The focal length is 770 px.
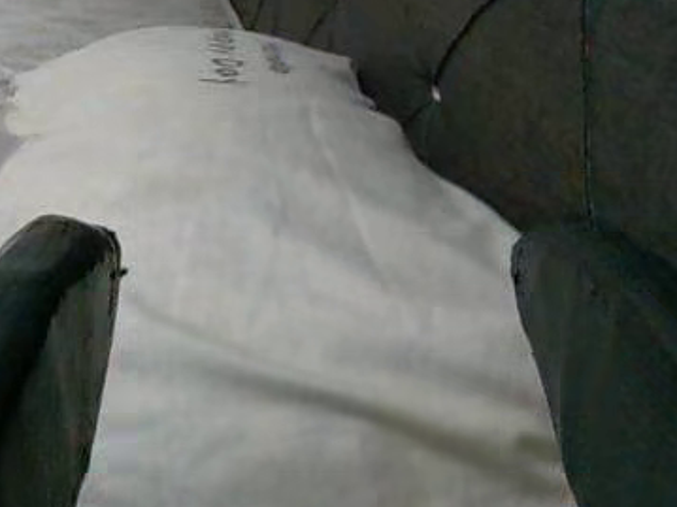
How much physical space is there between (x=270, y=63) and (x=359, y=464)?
342mm

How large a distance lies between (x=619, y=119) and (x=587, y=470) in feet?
1.020

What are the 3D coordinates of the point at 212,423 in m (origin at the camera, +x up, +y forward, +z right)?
(-0.062, 0.283, -0.047)

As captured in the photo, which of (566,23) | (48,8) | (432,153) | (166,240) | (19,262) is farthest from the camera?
(48,8)

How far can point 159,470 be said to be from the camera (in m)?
0.277

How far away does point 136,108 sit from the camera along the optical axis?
458 millimetres

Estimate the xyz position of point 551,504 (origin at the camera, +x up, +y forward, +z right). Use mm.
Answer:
(-90, 293, 76)

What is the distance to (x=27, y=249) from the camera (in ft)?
0.264

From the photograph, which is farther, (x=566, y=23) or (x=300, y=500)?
(x=566, y=23)

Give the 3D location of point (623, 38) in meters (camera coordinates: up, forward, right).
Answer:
(0.102, 0.370, 0.134)

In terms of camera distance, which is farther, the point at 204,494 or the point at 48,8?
the point at 48,8

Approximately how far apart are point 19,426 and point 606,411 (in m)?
0.059

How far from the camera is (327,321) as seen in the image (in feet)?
1.011

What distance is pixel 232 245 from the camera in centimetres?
34.0

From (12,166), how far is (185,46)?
17.7 centimetres

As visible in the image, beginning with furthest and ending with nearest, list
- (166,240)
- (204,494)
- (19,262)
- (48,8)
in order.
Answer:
(48,8) > (166,240) > (204,494) > (19,262)

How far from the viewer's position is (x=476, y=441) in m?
0.290

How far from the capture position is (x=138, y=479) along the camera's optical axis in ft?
0.906

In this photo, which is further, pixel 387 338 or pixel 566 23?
pixel 566 23

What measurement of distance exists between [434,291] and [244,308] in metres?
0.079

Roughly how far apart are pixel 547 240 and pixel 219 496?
0.209 metres

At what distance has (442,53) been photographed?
1.792 ft

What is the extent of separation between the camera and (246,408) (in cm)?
28.6
